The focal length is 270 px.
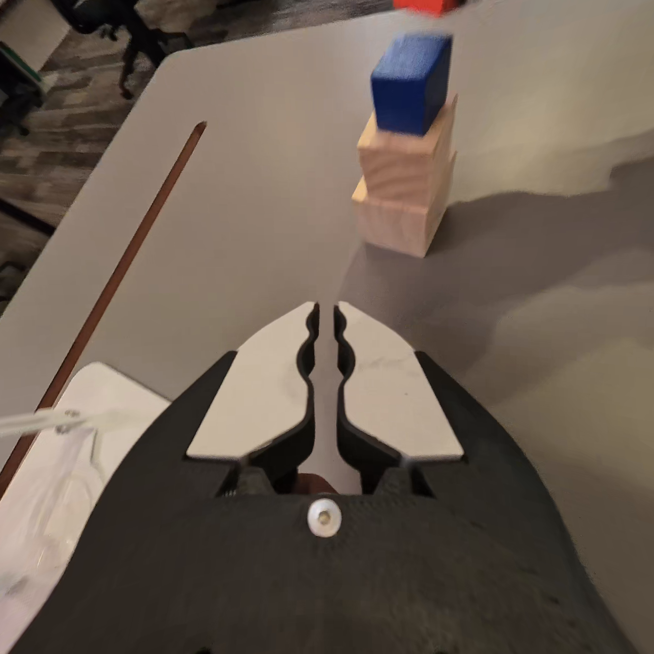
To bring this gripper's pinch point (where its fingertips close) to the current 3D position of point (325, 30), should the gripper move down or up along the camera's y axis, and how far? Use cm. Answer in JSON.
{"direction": "up", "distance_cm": 35.4}

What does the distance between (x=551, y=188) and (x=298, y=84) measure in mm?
293

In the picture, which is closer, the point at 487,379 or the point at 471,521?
the point at 471,521

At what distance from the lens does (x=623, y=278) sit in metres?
0.165

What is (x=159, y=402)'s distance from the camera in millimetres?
232

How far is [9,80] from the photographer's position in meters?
2.676

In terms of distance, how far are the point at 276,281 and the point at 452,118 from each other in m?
0.162

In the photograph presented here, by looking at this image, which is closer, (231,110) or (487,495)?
(487,495)

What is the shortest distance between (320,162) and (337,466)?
10.56 inches

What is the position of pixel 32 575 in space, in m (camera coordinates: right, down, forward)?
(-0.225, 0.189, 0.209)

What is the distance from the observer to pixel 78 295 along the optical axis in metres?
0.316

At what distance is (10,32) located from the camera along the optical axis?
287.6 cm

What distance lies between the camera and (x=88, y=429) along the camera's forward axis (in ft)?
0.784

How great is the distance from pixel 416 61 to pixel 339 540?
162 millimetres

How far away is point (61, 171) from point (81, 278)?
2.835 m

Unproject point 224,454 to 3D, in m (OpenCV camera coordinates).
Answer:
(-0.023, 0.029, 0.063)

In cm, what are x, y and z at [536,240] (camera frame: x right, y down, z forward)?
(14.3, -5.9, 18.7)

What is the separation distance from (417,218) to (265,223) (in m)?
0.154

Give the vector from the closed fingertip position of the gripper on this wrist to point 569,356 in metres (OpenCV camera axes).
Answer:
(0.141, 0.028, 0.018)

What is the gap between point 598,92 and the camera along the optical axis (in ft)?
0.678

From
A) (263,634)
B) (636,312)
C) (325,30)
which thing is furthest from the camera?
(325,30)

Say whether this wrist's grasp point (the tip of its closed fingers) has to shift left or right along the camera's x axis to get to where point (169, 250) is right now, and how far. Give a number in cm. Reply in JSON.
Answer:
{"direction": "left", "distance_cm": 16.9}

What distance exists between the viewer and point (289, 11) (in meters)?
1.925

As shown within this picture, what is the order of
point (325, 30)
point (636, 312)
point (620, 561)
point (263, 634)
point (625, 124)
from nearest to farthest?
point (263, 634) → point (620, 561) → point (636, 312) → point (625, 124) → point (325, 30)

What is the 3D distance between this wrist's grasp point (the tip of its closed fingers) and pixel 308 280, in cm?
9.4

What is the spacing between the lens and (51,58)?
10.101 ft

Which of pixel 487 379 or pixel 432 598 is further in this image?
pixel 487 379
